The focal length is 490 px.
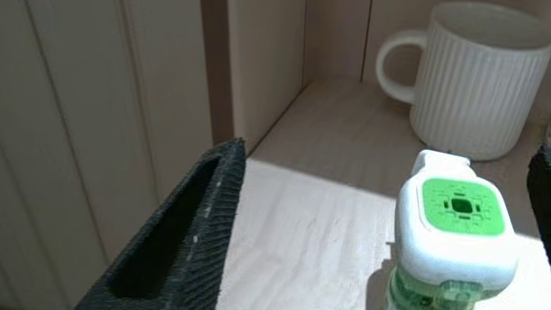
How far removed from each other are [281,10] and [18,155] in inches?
23.12

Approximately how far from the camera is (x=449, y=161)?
0.23m

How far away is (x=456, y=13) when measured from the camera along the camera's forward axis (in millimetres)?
371

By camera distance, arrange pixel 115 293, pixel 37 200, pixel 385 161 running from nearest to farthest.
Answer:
pixel 115 293 → pixel 385 161 → pixel 37 200

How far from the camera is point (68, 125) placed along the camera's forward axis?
2.268ft

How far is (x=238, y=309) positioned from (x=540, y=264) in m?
0.18

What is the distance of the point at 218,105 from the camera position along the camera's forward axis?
32.2 cm

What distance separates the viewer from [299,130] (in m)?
0.39

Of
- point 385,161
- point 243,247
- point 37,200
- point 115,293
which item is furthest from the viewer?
point 37,200

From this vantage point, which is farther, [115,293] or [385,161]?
[385,161]

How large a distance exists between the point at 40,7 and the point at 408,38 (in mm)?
437

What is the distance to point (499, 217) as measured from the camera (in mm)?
192

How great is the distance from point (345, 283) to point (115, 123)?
0.47m

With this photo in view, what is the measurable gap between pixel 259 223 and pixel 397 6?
23.1cm

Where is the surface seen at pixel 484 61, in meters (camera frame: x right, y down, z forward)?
(0.143, -0.064, 0.315)

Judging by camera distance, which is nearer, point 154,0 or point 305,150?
point 305,150

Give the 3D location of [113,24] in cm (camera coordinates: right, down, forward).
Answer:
(-17.1, -14.1, 55.8)

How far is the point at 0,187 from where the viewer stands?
0.85 metres

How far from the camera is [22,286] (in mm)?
1039

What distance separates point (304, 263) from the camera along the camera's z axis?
10.64 inches

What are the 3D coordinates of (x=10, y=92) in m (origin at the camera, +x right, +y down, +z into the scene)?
(-0.344, -0.081, 0.696)

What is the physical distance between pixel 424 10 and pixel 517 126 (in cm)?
12.8

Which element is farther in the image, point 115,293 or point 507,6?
point 507,6
